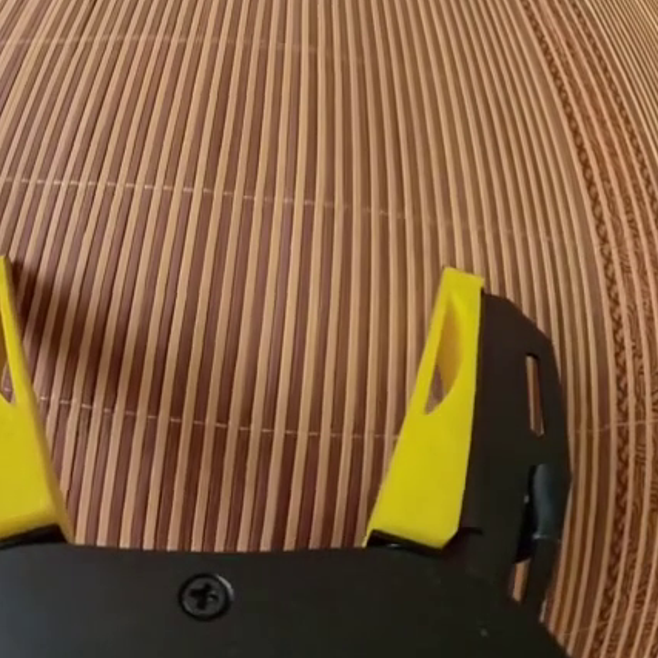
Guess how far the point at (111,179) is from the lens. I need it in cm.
Estimated at 17.1 centimetres.
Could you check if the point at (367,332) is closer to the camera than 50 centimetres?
Yes.
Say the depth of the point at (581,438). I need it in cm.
About 20.0 centimetres.
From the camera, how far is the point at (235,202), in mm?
About 183 millimetres from the camera.
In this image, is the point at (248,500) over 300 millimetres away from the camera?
No.
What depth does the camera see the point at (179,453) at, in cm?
It's roughly 16.1 centimetres from the lens.
